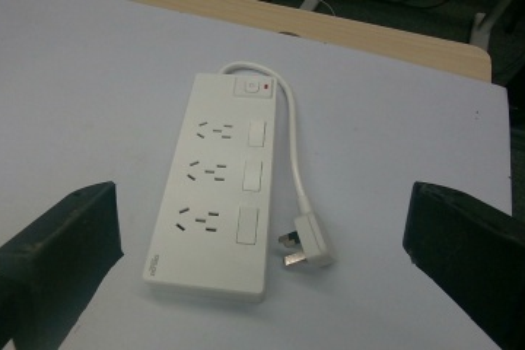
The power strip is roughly 8 cm across.
